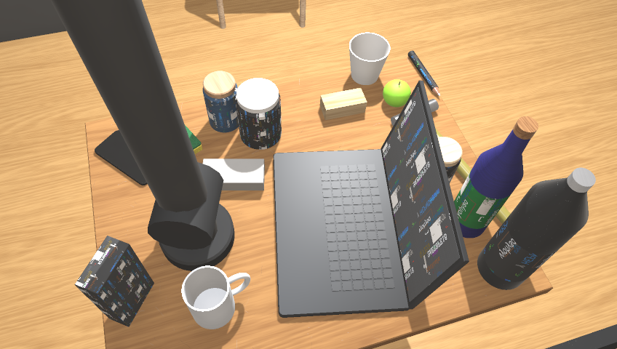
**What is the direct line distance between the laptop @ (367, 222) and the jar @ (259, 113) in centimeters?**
29.2cm

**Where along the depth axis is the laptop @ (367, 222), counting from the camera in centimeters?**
95.4cm

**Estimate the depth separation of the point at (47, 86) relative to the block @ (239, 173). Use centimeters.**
118.3cm

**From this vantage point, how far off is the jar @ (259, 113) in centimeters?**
95.7cm

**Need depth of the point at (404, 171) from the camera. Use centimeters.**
92.1cm

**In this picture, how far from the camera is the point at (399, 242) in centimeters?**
92.5cm

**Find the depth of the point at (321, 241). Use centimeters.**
93.2cm

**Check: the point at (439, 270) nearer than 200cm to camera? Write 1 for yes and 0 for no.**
1

